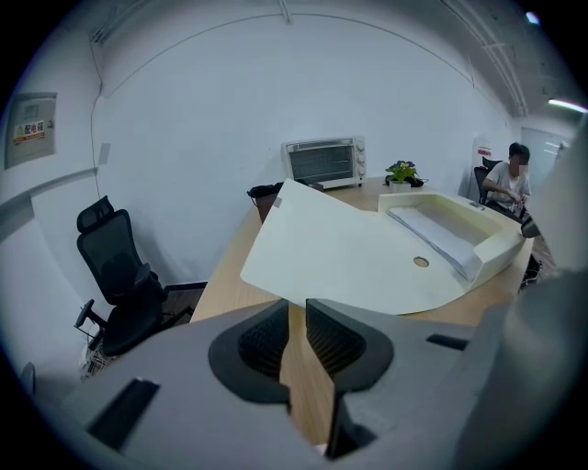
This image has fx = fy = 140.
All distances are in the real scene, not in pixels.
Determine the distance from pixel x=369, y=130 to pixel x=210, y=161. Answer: 109.4 cm.
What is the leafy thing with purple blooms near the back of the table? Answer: It is a small potted plant with purple flowers.
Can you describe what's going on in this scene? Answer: A gripper with two black ribbed jaws is facing a wooden table in a white-walled room. On the table are a large pale flat panel, an open pale box, a white appliance with a dark glass front and a plant. An empty black office chair stands to the left, and a person is sitting in the background on the right.
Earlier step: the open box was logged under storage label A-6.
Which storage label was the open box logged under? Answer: The open box was logged under storage label A-6.
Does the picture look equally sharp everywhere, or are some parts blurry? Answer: No, the gripper parts closest to the camera look blurry, while the table area is clearer.
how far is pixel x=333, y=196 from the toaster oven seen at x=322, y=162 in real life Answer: 19.0 cm.
